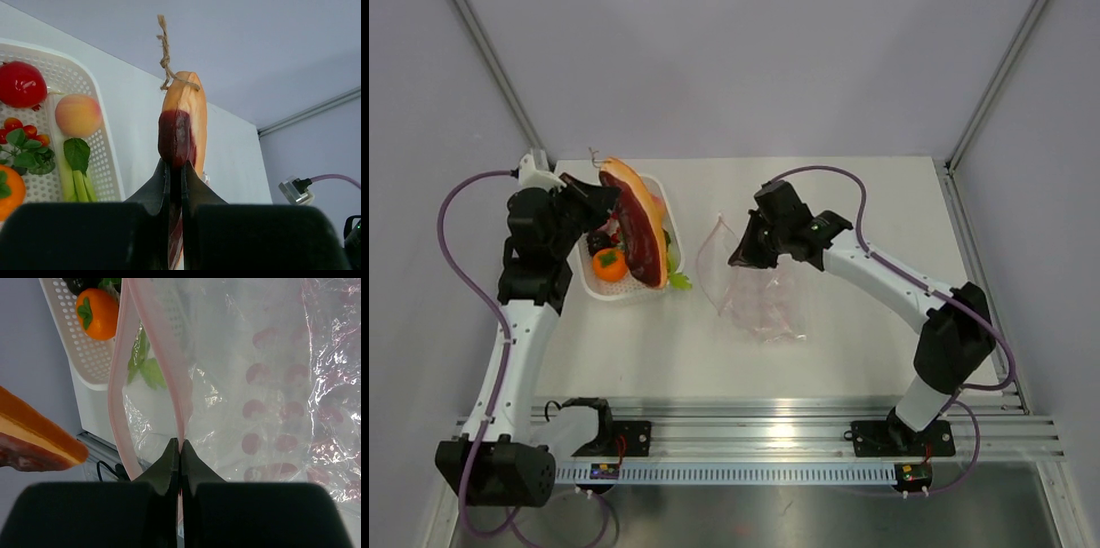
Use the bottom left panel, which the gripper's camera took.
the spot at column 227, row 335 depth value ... 30 centimetres
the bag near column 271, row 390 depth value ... 29 centimetres
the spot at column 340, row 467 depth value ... 26 centimetres
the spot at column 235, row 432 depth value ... 33 centimetres
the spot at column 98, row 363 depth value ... 43 centimetres
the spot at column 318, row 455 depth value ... 27 centimetres
